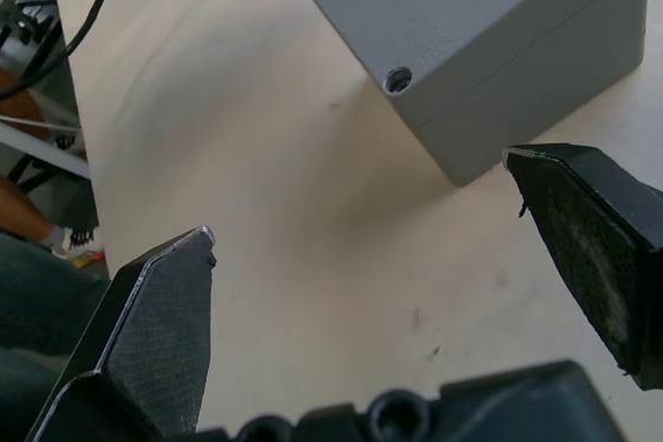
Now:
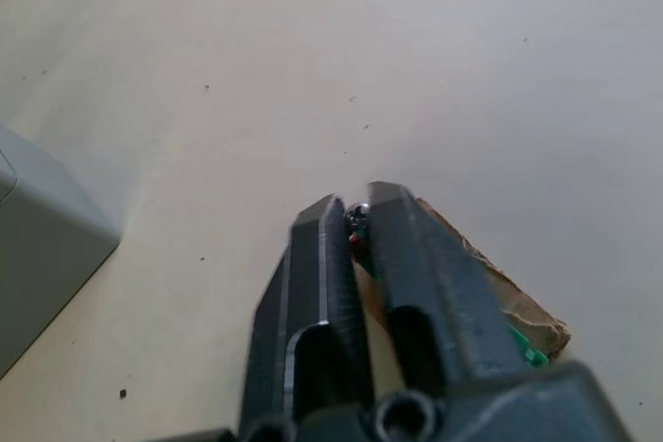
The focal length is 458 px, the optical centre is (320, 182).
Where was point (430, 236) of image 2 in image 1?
on the gripper
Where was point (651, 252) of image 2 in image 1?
out of view
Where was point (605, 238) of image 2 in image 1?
out of view
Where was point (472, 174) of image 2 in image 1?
out of view
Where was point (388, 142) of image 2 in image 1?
out of view
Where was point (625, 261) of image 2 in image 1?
out of view
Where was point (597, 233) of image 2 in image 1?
out of view
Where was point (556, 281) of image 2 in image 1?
out of view
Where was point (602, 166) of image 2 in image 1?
out of view
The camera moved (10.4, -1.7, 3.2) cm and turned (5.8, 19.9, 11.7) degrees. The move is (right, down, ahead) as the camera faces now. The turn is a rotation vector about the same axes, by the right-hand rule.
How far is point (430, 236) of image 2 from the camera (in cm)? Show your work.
Match in image 1: it moves with the camera, so can't triangulate
Estimated depth ≈ 7.7 cm
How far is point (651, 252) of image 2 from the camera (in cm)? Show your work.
Match in image 1: out of view, so can't triangulate
Estimated depth ≈ 9.6 cm
